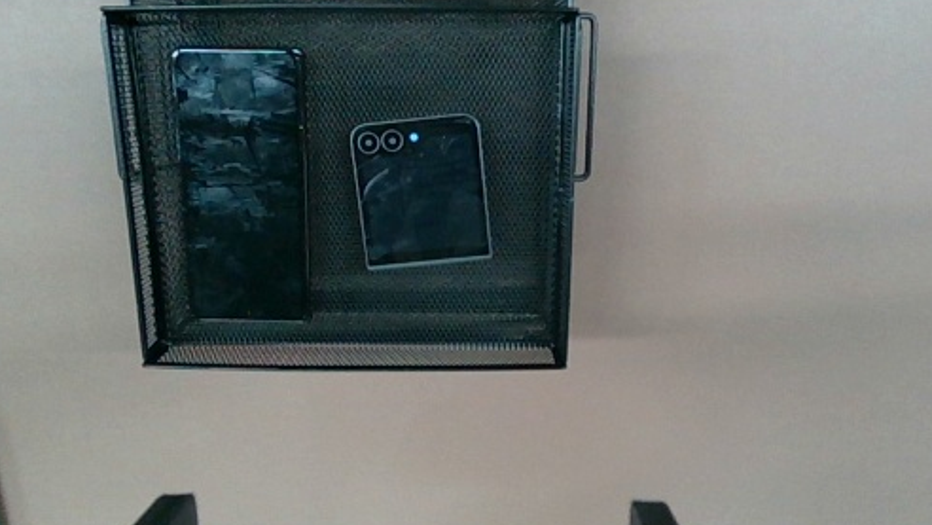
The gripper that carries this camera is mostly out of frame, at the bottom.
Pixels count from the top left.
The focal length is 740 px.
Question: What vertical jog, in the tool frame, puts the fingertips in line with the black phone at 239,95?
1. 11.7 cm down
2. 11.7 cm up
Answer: 2.

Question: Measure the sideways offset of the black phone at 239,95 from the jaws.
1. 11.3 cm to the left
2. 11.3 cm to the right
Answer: 1.

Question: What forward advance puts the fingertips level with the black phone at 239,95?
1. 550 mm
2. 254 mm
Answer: 2.

